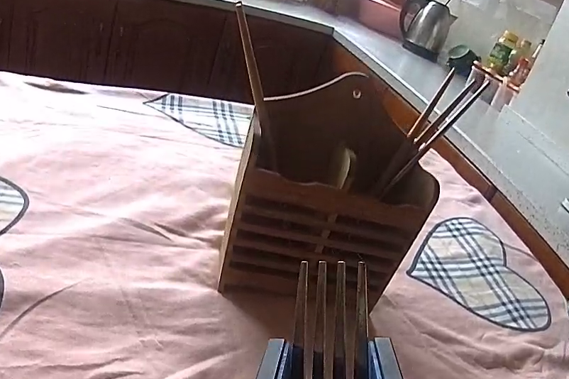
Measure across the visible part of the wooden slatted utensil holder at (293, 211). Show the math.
Physical size ≈ 15.2 cm
Opposite edges: (236, 176), (437, 197)
Apparent size = √((437 − 236)² + (197 − 176)²) = 202 px
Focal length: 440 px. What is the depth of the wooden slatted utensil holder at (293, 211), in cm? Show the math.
Distance from the camera = focal length × physical size ÷ apparent size = 440 × 15.2 ÷ 202 = 33.1 cm
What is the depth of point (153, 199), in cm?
40.6
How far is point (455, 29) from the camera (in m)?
1.59
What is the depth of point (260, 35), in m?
1.31
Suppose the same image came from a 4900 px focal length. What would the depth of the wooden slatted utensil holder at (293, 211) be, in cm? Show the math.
Distance from the camera = focal length × physical size ÷ apparent size = 4900 × 15.2 ÷ 202 = 368.7 cm
